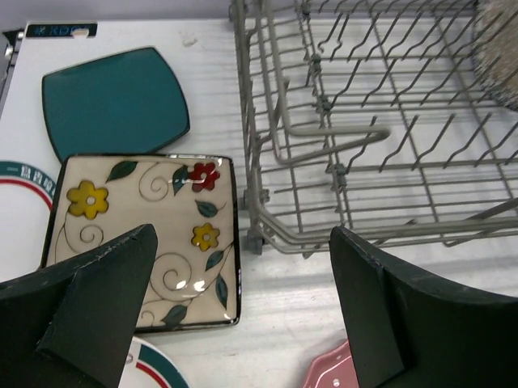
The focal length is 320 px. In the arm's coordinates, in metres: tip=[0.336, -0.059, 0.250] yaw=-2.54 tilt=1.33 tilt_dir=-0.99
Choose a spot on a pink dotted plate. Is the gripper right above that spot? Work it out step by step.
Pink dotted plate: at (332, 371)
Going straight down, the gripper lands at: (233, 299)
Error right in the image ≈ 0.106 m
Error up in the image ≈ -0.072 m
Image right, in the arm's axes = (cos(yaw), sin(yaw)) = (cos(-2.54), sin(-2.54)) = (-0.824, -0.566)
Image up, in the arm's axes = (-sin(yaw), cos(yaw)) = (0.566, -0.824)
Move = error right × image right + error up × image up = 0.106 × (-0.824, -0.566) + (-0.072) × (0.566, -0.824) = (-0.128, -0.001) m
New position = tip + move = (0.336, -0.059) + (-0.128, -0.001) = (0.208, -0.060) m
Distance to move = √((-0.128)² + (-0.001)²) = 0.128 m
Lined up (within 0.02 m)? 0.128 ≥ 0.02, so no
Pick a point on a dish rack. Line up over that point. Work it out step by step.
Dish rack: at (376, 137)
Going straight down, the gripper lands at: (233, 299)
Error right in the image ≈ 0.079 m
Error up in the image ≈ 0.064 m
Image right, in the arm's axes = (cos(yaw), sin(yaw)) = (cos(-2.54), sin(-2.54)) = (-0.824, -0.566)
Image up, in the arm's axes = (-sin(yaw), cos(yaw)) = (0.566, -0.824)
Move = error right × image right + error up × image up = 0.079 × (-0.824, -0.566) + 0.064 × (0.566, -0.824) = (-0.029, -0.097) m
New position = tip + move = (0.336, -0.059) + (-0.029, -0.097) = (0.307, -0.156) m
Distance to move = √((-0.029)² + (-0.097)²) = 0.101 m
Already lined up (within 0.02 m)? 0.101 ≥ 0.02, so no
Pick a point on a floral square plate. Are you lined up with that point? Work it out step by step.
Floral square plate: at (108, 194)
Going straight down, the gripper lands at: (233, 299)
Error right in the image ≈ -0.155 m
Error up in the image ≈ 0.116 m
Image right, in the arm's axes = (cos(yaw), sin(yaw)) = (cos(-2.54), sin(-2.54)) = (-0.824, -0.566)
Image up, in the arm's axes = (-sin(yaw), cos(yaw)) = (0.566, -0.824)
Move = error right × image right + error up × image up = -0.155 × (-0.824, -0.566) + 0.116 × (0.566, -0.824) = (0.193, -0.008) m
New position = tip + move = (0.336, -0.059) + (0.193, -0.008) = (0.529, -0.067) m
Distance to move = √(0.193² + (-0.008)²) = 0.193 m
Lined up (within 0.02 m)? 0.193 ≥ 0.02, so no
